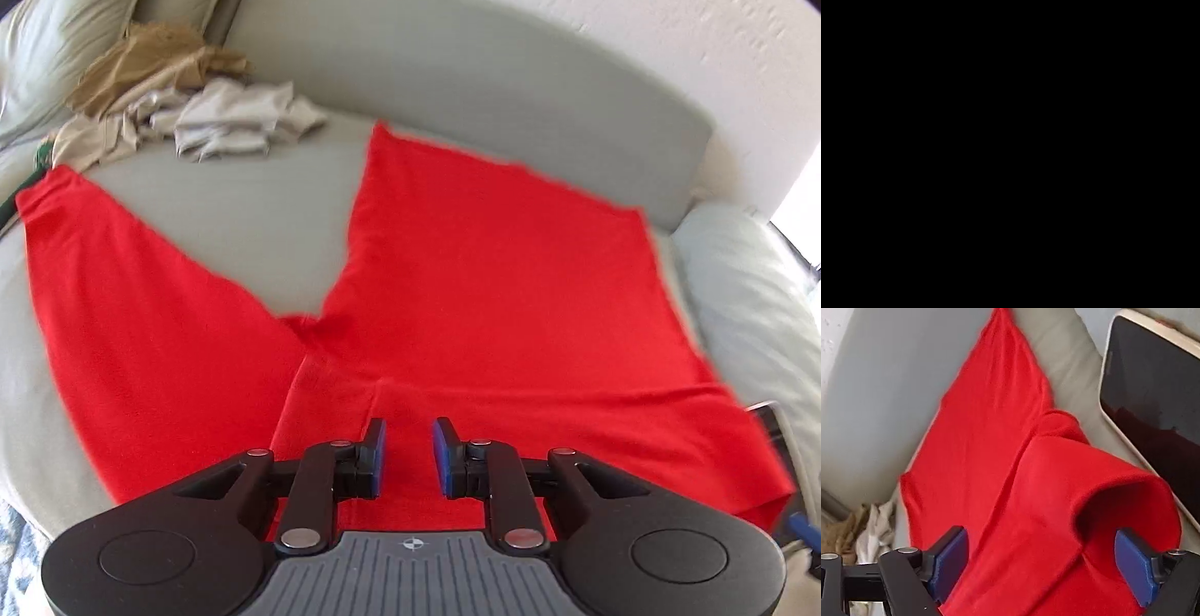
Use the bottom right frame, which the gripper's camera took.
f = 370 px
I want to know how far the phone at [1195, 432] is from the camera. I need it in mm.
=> roughly 170 mm
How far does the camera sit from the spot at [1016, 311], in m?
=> roughly 0.505 m
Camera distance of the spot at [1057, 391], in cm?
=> roughly 35.1 cm
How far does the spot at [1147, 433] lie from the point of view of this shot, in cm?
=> roughly 21.4 cm
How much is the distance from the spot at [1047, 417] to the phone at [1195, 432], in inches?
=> roughly 5.3 in
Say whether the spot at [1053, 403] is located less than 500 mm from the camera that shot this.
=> yes
